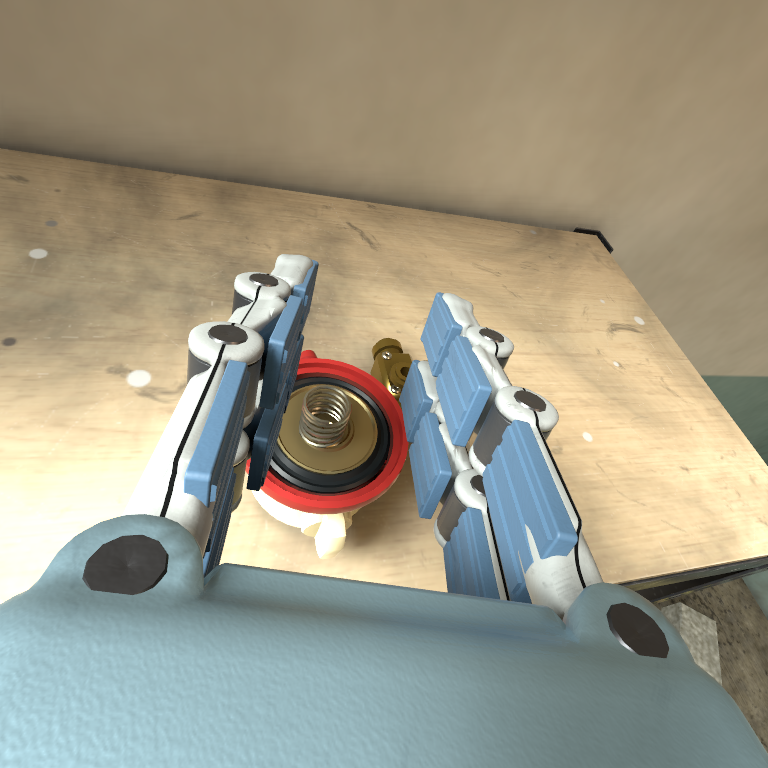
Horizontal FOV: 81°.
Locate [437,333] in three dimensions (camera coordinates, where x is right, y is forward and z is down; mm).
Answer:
(17, 146, -16)

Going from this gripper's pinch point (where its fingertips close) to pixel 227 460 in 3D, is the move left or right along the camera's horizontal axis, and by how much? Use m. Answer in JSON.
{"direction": "left", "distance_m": 0.019}

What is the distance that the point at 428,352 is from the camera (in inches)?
5.94

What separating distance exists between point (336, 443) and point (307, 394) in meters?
0.029

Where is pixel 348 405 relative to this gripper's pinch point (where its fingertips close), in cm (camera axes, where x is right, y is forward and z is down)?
(-0.9, 6.1, 1.7)

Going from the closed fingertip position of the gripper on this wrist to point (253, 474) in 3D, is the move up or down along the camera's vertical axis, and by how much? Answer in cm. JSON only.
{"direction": "down", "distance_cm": 3.1}

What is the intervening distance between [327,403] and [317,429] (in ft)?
0.072

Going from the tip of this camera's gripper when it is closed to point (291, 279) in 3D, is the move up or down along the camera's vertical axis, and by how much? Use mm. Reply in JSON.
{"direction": "up", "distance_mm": 23}

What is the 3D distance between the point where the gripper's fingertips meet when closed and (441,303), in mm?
33

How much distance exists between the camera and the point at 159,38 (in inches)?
13.09

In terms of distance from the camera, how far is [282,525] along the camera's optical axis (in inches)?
9.61

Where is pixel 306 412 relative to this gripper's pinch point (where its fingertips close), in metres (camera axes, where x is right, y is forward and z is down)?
(-0.028, 0.052, 0.020)

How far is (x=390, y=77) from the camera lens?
0.383 meters

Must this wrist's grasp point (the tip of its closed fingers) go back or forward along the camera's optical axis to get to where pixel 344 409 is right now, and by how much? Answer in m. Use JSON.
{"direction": "forward", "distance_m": 0.069}

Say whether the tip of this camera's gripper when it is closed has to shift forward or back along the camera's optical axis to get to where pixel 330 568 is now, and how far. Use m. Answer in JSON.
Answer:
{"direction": "forward", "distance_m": 0.089}

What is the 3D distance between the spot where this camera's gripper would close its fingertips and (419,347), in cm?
21.3

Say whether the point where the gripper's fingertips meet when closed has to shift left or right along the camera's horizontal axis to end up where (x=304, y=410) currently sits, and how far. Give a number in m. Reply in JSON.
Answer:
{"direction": "left", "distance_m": 0.029}

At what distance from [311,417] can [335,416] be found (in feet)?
0.100

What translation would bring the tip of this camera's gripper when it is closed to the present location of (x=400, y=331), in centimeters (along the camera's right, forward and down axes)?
(2.1, 21.4, -3.6)

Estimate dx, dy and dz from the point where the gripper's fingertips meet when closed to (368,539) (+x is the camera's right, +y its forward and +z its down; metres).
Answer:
(-0.002, 0.104, 0.095)
